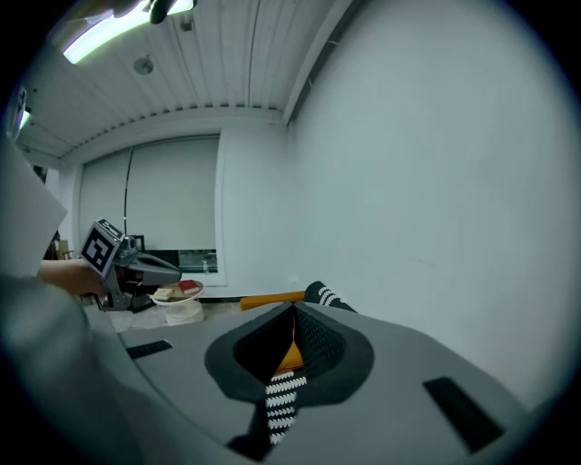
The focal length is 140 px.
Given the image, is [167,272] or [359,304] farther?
[359,304]

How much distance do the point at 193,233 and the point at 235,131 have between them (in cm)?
160.4

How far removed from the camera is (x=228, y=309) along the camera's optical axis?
1564 mm

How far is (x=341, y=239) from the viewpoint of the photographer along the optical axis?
0.83m

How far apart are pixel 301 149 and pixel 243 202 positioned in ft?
3.23

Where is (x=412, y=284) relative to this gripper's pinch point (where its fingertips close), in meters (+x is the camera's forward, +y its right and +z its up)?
(0.276, 0.435, -0.127)

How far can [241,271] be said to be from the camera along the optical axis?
1.76 m

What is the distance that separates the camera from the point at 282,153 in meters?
1.81

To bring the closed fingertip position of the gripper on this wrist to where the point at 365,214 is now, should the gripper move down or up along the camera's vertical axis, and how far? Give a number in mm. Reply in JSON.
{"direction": "up", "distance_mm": 152}

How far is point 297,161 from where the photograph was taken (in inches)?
63.52

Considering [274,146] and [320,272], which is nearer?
[320,272]

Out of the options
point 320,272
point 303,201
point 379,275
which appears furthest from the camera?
point 303,201

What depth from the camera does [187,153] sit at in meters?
1.61

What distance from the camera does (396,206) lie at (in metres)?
0.46

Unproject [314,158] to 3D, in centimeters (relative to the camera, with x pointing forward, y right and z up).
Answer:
(116.3, 20.0, 70.3)

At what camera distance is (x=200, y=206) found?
1.69 metres

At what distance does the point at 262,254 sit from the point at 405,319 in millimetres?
1655

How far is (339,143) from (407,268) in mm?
836

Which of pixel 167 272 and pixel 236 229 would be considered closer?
pixel 167 272

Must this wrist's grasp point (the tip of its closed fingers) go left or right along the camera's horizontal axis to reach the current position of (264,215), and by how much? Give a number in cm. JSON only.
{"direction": "left", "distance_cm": 36.9}

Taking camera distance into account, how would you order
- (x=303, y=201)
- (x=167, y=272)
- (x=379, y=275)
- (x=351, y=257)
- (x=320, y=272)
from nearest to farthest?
(x=167, y=272), (x=379, y=275), (x=351, y=257), (x=320, y=272), (x=303, y=201)

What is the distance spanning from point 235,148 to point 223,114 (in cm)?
64.1

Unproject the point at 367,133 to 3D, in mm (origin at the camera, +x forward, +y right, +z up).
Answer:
(561, 382, 518)

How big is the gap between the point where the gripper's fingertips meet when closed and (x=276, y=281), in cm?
189.5

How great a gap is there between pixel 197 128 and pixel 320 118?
1.83 m

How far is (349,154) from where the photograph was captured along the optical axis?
28.11 inches

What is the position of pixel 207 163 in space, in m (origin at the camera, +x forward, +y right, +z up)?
(1.681, -1.248, 1.046)
